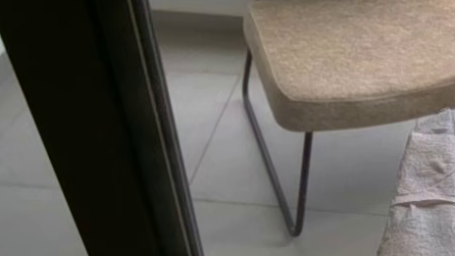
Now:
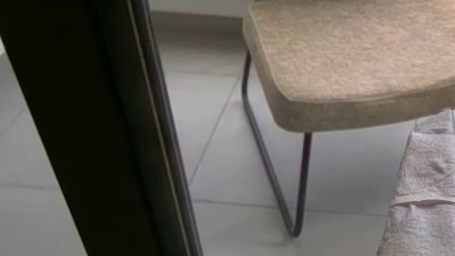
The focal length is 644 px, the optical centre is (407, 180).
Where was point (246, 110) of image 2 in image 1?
[247, 109]
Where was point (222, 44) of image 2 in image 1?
[222, 43]
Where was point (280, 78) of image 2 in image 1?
[281, 78]
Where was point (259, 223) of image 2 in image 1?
[260, 222]
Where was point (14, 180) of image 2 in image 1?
[15, 180]
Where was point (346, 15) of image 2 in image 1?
[347, 14]
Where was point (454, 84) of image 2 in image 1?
out of view
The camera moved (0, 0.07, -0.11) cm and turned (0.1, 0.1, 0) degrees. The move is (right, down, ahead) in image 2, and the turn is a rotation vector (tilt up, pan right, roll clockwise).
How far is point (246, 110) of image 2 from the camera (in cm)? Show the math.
Same point in image 1: (247, 109)
Lens distortion: small
Without the rotation = (247, 109) rotated by (-0.1, -0.1, 0) degrees = (246, 110)
Shift in x = 246 - 246 = 0 px, too small to triangulate
Depth ≈ 192.6 cm
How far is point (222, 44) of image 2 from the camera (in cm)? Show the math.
Same point in image 1: (222, 43)
Lens distortion: small
Without the rotation = (222, 43) rotated by (-0.1, -0.1, 0) degrees = (221, 44)
Shift in x = 221 - 222 = -1 px, too small to triangulate
Depth ≈ 218.6 cm
